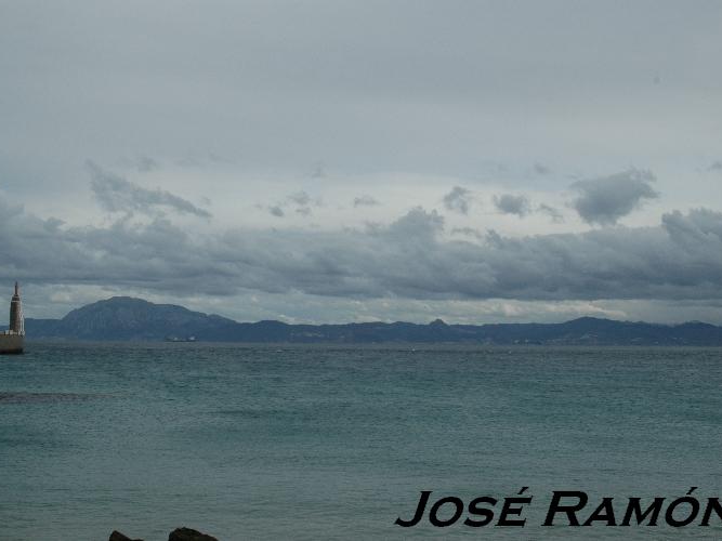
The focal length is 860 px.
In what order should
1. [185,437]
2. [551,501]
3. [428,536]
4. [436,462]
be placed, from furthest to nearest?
[185,437], [436,462], [551,501], [428,536]

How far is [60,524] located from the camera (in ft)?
96.9

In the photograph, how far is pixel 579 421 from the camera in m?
66.5

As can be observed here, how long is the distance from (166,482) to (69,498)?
4.77 m

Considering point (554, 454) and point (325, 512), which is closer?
point (325, 512)

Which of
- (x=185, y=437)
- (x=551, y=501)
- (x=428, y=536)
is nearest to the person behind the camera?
(x=428, y=536)

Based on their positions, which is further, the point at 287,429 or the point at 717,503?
the point at 287,429

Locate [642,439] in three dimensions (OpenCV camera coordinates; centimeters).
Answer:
(1829, 1102, 5591)

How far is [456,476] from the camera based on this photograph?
40.4m

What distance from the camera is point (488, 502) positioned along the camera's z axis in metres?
34.4

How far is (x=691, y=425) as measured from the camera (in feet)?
211

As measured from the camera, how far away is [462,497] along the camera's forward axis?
116ft

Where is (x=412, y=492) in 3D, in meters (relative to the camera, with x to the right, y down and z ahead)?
(2.18, 9.35, 35.98)

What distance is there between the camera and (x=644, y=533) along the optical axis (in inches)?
1166

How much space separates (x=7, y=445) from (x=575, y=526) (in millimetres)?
32471

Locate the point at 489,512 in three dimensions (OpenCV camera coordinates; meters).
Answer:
(4.89, 9.19, 32.56)

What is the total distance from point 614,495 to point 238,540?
56.0ft

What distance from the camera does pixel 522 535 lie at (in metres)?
29.3

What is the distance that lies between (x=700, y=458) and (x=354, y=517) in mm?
25206

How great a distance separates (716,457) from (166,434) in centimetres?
3309

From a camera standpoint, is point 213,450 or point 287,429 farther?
point 287,429

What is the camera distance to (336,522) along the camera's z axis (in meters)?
30.6

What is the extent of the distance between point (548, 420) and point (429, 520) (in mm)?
37795
